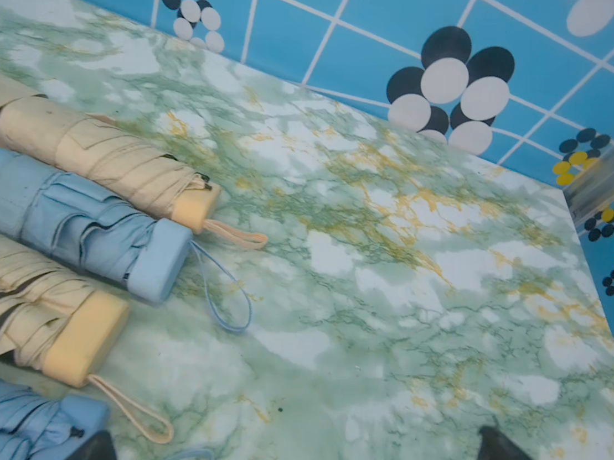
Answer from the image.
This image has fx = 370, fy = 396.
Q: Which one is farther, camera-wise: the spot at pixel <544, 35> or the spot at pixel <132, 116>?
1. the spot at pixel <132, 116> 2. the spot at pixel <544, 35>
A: 2.
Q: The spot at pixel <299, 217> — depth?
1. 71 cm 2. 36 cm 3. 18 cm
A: 2.
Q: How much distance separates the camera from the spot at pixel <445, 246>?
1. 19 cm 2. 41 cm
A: 2.
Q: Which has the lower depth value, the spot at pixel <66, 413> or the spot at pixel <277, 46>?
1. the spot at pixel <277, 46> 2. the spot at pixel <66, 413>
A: 2.
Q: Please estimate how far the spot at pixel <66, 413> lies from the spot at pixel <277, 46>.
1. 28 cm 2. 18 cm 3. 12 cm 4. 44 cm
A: 4.
